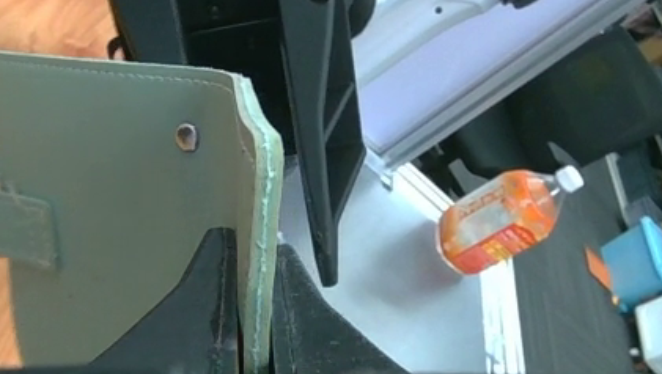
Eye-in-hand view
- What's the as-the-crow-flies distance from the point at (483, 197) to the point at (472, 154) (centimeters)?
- Measured in 3D, the distance from the point at (483, 197) to the point at (472, 154) is 146.6 centimeters.
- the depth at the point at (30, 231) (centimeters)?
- The range from the camera to the point at (30, 231) is 16.2 centimeters.
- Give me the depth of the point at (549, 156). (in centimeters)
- The depth of the point at (549, 156) is 234.3 centimeters.
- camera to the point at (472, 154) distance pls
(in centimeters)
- In this image, the depth of the point at (472, 154) is roughly 237.7 centimeters.
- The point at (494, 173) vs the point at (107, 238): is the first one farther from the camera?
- yep
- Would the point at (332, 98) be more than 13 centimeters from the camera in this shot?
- yep
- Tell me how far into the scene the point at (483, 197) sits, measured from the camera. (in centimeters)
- The camera depth at the point at (483, 197) is 94.2 centimeters.
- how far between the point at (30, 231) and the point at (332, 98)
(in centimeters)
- The actual distance between the point at (30, 231) and the point at (332, 98) is close to 9.4 centimeters.
